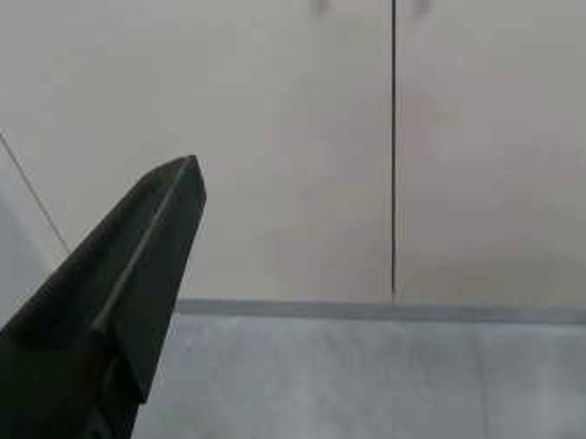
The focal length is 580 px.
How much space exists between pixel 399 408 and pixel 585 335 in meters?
0.274

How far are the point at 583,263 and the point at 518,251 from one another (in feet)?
0.258

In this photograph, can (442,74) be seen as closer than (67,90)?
Yes

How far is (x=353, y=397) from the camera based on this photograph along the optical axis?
0.726 meters

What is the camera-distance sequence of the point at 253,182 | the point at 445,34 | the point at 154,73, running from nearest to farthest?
the point at 445,34, the point at 154,73, the point at 253,182

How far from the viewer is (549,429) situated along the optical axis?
667 mm

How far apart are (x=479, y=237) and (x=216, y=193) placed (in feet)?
0.914

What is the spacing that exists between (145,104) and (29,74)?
9.9 centimetres

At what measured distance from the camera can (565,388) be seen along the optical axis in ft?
2.278

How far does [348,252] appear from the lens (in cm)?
63.5

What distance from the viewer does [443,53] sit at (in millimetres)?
447

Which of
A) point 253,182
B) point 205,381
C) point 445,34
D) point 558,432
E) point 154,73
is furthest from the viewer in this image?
point 205,381

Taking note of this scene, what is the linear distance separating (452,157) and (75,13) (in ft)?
1.117

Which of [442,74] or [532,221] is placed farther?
[532,221]

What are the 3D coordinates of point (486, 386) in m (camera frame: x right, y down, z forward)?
(0.246, 0.215, 0.710)

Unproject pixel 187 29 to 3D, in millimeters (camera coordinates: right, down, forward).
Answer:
(-83, -153, 467)

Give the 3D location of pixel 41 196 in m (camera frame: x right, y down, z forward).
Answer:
(-0.259, -0.025, 0.635)

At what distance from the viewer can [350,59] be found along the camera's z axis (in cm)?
46.4

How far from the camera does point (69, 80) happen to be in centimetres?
52.1

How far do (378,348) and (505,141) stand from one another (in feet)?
1.191

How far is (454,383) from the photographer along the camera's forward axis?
71.9 cm

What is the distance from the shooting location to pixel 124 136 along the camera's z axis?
558 millimetres
